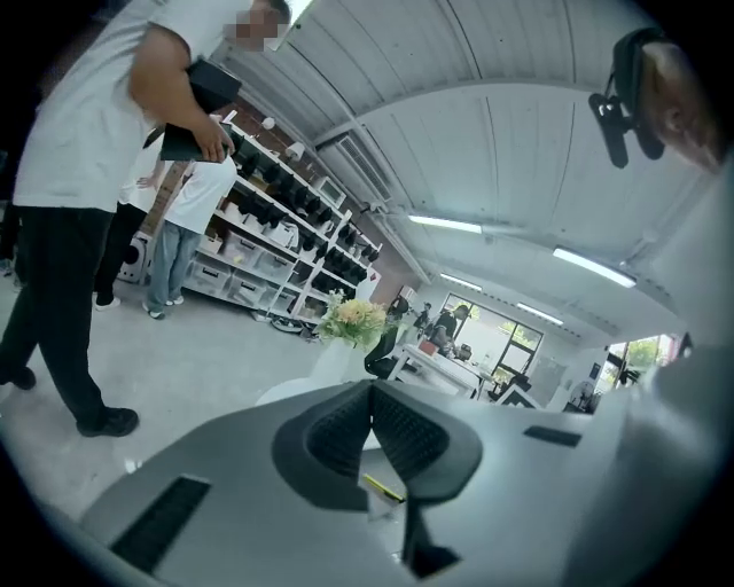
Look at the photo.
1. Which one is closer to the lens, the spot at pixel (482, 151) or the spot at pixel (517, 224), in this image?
spot at pixel (482, 151)
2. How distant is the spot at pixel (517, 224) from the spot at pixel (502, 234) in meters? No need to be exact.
0.3
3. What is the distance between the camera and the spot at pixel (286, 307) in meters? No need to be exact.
2.3
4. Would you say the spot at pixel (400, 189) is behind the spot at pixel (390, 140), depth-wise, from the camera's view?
Yes.
